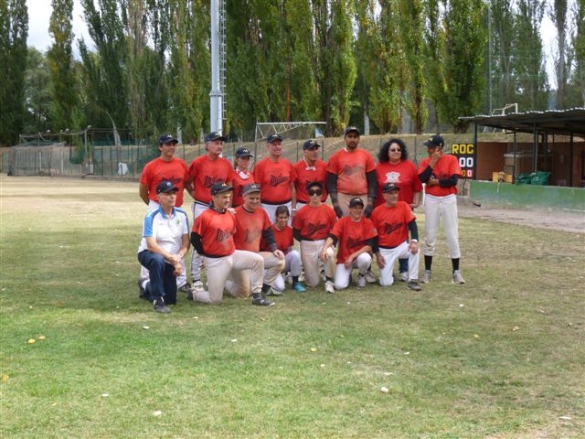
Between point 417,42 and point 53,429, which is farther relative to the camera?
point 417,42

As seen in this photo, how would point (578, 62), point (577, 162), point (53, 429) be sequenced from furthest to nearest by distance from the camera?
point (578, 62) → point (577, 162) → point (53, 429)

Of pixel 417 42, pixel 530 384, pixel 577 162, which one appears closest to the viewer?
pixel 530 384

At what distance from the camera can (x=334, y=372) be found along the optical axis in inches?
217

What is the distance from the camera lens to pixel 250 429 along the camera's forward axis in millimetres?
4371

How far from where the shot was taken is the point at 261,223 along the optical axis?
8539 mm

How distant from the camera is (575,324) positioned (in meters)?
7.09

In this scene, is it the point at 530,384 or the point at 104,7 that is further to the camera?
the point at 104,7

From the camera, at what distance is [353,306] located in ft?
26.2

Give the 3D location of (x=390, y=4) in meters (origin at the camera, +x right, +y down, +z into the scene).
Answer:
(4.44, -9.73, 33.53)

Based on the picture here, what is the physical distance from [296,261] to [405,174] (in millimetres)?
1747

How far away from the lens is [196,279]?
885 centimetres

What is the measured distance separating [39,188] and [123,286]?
1072 inches

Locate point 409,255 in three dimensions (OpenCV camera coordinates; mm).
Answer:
(1442, 447, 9172)

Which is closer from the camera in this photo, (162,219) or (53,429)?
(53,429)

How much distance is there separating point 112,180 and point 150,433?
140 feet

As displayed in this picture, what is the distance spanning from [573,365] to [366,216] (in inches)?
158

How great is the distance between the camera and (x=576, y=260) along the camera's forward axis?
37.4ft

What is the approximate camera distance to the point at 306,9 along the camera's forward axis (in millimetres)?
35188

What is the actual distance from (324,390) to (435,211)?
4.64 m

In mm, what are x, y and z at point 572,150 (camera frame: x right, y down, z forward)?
(8820, -2173, 23344)

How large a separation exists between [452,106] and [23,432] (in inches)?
1019

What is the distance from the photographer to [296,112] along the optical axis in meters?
38.5
